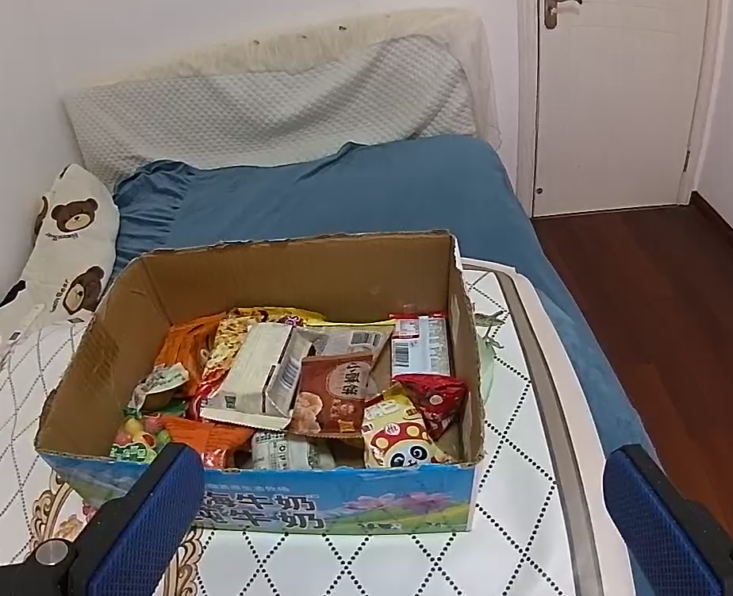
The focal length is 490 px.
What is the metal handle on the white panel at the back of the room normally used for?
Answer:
Opening and closing a door
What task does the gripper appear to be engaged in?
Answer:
It appears to be picking up or sorting packaged items in a box.
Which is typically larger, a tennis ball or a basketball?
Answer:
A basketball is typically larger than a tennis ball.
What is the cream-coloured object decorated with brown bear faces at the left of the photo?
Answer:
A pillow
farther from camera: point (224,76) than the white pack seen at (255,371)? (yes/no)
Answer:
Yes
